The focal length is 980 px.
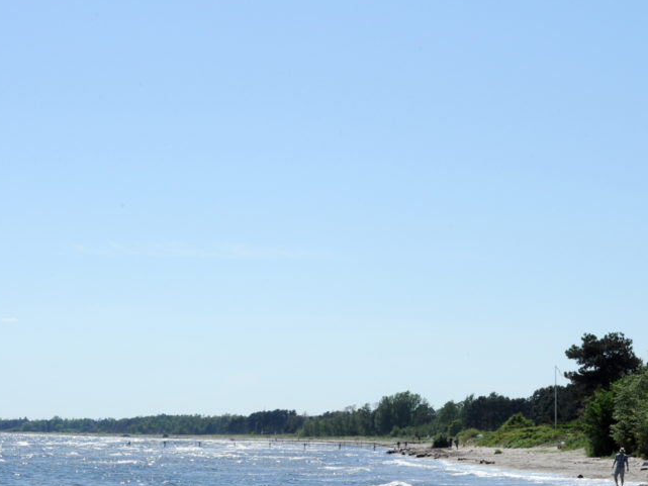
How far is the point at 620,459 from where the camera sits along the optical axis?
160ft

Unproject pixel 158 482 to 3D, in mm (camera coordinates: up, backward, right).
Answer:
(-18296, -74497, -12655)

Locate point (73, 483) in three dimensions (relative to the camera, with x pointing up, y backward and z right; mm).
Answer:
(-18221, -73988, -18977)

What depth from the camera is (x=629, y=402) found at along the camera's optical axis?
69.7 m

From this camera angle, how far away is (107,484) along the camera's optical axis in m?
73.6

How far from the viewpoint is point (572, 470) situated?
70233mm

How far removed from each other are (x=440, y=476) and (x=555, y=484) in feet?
62.0

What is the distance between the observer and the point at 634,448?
70.1m

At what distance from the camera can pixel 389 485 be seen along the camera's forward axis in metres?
61.4

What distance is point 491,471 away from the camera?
260ft

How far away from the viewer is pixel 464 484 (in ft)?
206

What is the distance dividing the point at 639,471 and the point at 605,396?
21.0 metres

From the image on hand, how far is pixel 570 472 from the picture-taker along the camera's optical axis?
6844 centimetres

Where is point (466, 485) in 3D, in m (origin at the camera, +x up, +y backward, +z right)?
(-15.38, -61.48, 9.03)
